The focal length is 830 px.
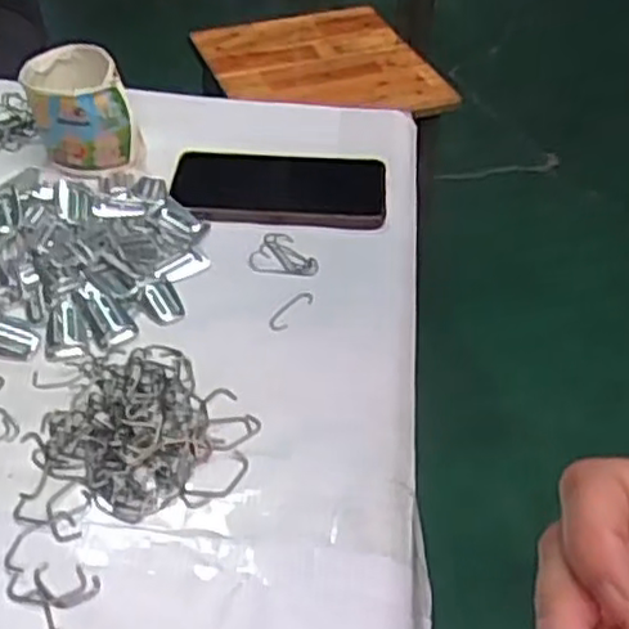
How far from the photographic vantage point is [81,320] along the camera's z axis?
0.543m

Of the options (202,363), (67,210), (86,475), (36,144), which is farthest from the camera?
(36,144)

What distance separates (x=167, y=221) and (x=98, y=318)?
4.21 inches

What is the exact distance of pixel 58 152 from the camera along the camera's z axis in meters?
0.665

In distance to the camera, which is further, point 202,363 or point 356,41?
point 356,41

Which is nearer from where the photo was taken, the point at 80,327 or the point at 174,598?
the point at 174,598

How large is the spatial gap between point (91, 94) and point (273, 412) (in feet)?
0.987

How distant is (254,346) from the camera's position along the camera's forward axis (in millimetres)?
541

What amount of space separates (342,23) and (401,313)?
803 millimetres

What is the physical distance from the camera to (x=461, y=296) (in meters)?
1.960

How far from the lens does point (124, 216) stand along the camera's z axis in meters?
0.612

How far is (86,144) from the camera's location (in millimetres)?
648

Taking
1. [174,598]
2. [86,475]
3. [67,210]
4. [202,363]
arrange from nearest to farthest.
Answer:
[174,598]
[86,475]
[202,363]
[67,210]

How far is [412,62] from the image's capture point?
1148 mm

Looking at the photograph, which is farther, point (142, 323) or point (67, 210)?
point (67, 210)

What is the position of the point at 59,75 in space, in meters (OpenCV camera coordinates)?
(-0.210, -0.197, 0.667)

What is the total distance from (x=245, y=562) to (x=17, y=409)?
6.79 inches

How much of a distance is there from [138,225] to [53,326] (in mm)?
108

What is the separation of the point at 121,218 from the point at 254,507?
26.0 cm

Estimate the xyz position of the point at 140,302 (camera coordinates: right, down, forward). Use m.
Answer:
(-0.119, -0.008, 0.558)

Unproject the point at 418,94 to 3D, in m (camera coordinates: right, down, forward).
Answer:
(0.135, -0.289, 1.086)

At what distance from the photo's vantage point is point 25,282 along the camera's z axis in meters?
0.570

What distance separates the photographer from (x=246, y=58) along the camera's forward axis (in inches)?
45.63
